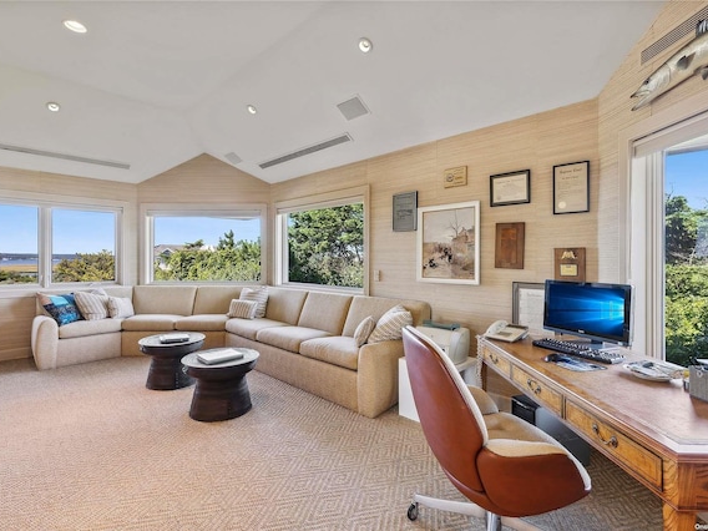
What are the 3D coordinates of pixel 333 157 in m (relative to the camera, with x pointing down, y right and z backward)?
(-1.33, -0.26, -4.27)

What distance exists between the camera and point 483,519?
170 cm

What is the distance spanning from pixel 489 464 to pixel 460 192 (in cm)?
260

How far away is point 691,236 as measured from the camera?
2.00m

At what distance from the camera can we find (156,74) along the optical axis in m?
3.35

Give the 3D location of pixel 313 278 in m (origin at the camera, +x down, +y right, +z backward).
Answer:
(0.20, -0.62, -5.15)

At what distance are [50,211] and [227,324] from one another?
118 inches

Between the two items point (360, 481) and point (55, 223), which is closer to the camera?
point (360, 481)

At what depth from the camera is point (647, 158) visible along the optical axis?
219 cm

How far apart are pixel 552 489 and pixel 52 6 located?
4.15 meters

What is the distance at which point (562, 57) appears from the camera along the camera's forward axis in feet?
7.68

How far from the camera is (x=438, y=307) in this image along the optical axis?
3.50m

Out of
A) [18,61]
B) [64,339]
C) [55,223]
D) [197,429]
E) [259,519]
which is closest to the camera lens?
[259,519]

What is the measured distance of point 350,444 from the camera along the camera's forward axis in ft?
8.05

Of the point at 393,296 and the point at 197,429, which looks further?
the point at 393,296

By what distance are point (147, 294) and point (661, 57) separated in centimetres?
597

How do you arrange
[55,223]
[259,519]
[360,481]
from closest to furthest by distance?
1. [259,519]
2. [360,481]
3. [55,223]

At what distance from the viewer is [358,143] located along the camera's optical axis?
3.87 metres

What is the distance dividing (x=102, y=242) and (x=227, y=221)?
6.21ft

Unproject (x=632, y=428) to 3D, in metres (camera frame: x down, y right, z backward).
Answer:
(0.52, 0.89, -1.14)

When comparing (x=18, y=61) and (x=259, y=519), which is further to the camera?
(x=18, y=61)

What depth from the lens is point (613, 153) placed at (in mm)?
2383

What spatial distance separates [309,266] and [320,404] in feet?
8.00
